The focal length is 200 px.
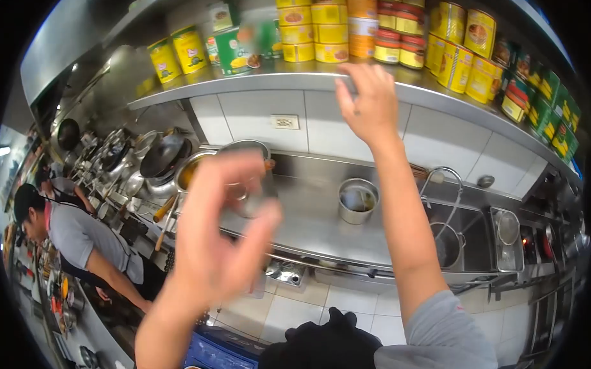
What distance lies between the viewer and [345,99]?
0.293 metres

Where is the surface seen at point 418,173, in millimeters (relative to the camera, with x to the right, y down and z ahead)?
(523, -50, 723)

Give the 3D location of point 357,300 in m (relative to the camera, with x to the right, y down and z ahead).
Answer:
(0.470, 0.874, 1.251)

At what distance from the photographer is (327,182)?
1.265m

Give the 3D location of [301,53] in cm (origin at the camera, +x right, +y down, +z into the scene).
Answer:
(1.6, -32.2, 40.7)

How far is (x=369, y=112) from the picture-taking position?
262mm

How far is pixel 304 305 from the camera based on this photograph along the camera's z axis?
4.057 feet

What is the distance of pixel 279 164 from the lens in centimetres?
136.7

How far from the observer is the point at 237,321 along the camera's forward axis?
1203 millimetres

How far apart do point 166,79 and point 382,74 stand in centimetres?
77.4

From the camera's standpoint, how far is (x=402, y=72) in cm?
41.5

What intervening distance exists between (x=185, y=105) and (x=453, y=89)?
3.663 ft

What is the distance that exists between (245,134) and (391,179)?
30.29 inches

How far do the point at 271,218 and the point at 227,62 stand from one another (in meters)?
0.402

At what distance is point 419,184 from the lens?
760mm

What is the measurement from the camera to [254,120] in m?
0.858
